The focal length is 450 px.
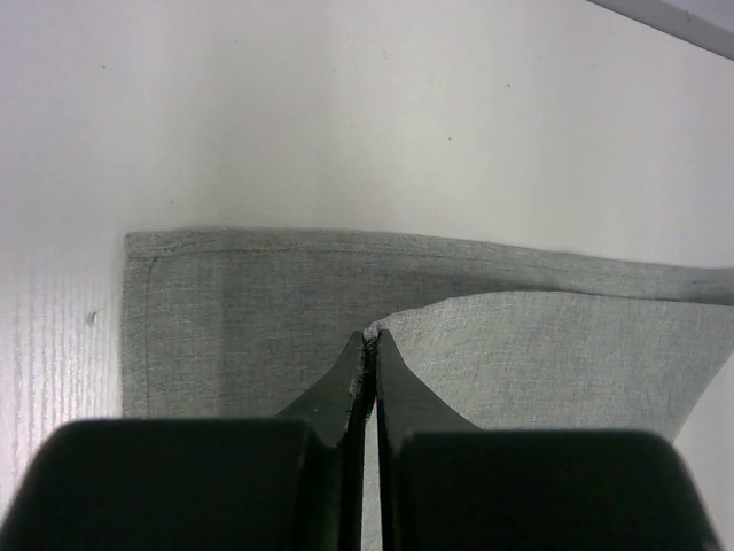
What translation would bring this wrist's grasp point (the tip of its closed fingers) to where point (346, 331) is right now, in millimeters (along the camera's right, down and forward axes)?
(-12, 9, 86)

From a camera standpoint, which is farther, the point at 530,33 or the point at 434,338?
the point at 530,33

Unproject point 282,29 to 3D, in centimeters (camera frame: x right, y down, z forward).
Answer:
(-4.3, -11.8, 21.3)

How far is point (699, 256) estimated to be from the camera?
37.7 centimetres

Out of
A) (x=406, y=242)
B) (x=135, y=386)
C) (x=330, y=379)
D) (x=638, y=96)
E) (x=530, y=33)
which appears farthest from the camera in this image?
(x=638, y=96)

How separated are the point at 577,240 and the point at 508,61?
0.127 m

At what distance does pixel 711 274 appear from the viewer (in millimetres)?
386

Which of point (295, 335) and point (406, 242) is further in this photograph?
point (406, 242)

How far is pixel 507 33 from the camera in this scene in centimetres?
27.2

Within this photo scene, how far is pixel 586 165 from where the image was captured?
12.18 inches

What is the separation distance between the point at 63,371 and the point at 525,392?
25.7 cm

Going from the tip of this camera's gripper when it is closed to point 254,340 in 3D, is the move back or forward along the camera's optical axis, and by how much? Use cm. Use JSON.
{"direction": "forward", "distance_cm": 6.5}

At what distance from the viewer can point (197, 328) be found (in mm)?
203

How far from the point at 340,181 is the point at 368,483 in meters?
0.165

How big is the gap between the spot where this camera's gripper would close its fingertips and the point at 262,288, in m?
0.085

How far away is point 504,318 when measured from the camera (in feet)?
0.920

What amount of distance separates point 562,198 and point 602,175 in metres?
0.044

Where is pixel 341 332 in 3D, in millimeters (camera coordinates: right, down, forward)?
(-17, 28, 235)

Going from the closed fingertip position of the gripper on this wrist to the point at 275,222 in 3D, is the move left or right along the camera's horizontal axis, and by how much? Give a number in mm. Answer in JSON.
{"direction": "left", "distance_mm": 45}

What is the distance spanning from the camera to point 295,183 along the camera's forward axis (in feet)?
0.721

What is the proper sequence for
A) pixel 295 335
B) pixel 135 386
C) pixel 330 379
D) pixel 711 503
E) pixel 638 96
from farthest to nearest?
pixel 711 503
pixel 638 96
pixel 295 335
pixel 135 386
pixel 330 379

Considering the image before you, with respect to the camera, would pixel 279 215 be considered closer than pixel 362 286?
Yes

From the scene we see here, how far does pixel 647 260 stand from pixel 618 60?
0.149 meters

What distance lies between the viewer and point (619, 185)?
1.070 feet

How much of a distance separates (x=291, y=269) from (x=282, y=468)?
0.192 meters

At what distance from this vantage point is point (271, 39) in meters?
0.210

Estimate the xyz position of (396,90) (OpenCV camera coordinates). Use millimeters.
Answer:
(12, -101, 241)
